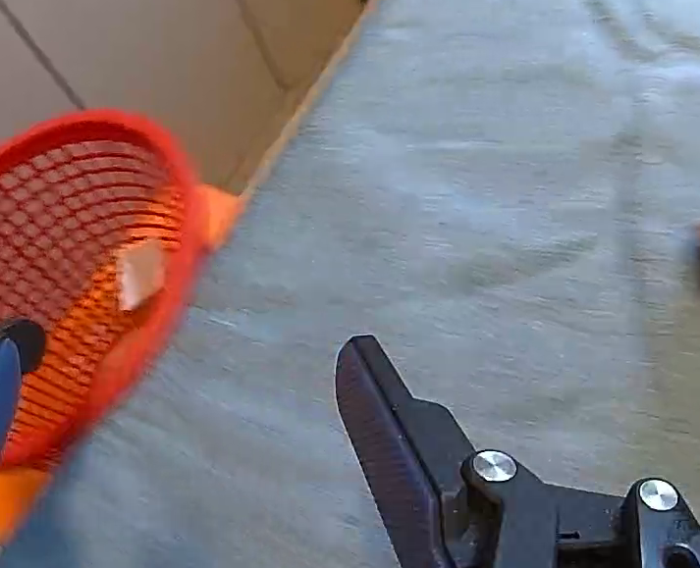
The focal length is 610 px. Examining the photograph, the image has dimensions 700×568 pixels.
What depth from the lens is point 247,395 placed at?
204 millimetres

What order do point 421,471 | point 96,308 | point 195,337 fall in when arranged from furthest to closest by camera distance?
point 96,308 > point 195,337 > point 421,471

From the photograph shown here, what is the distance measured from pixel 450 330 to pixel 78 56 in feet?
2.533

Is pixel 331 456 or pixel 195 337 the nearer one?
pixel 331 456

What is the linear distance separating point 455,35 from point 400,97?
4.7 cm

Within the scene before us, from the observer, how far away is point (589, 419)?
0.581ft

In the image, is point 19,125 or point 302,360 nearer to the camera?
point 302,360

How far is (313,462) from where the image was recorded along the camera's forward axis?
18.9cm

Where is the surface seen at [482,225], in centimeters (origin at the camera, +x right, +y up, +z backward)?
(4.9, 2.0, -21.8)

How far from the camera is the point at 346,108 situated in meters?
0.260

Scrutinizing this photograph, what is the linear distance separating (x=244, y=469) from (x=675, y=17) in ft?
0.894

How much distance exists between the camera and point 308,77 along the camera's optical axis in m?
1.301

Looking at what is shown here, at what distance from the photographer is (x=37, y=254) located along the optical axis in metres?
0.357

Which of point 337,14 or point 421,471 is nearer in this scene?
point 421,471

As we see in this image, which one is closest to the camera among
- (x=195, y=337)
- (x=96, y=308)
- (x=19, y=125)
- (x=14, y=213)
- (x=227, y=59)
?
(x=195, y=337)

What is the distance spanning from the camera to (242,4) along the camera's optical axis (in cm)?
102.7

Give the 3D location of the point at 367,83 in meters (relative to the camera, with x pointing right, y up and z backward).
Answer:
(0.010, 0.090, -0.264)

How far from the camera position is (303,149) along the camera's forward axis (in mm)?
254

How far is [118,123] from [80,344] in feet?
0.644

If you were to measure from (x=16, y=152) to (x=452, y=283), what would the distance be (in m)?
0.261

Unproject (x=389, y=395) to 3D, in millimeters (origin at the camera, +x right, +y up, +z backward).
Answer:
(7, -19, -104)

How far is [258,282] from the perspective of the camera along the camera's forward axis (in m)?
0.226

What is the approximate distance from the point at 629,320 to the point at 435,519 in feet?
0.448
